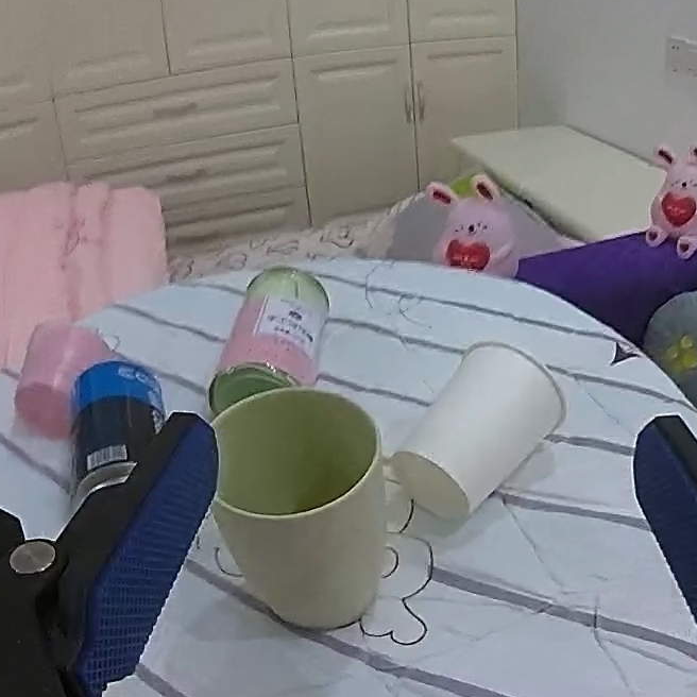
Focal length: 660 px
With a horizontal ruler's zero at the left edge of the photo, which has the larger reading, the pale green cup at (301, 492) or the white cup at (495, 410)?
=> the white cup
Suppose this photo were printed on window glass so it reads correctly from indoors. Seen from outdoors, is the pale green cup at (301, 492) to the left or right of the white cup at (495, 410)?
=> right
